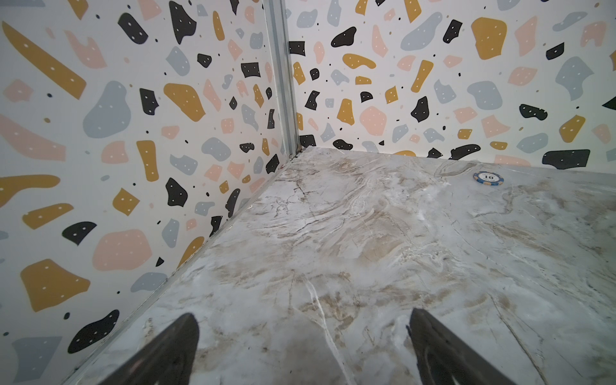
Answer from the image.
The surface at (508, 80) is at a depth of 35.6 cm.
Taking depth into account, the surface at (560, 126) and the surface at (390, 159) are 26.5 cm apart.
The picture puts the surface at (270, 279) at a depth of 25.0 cm.
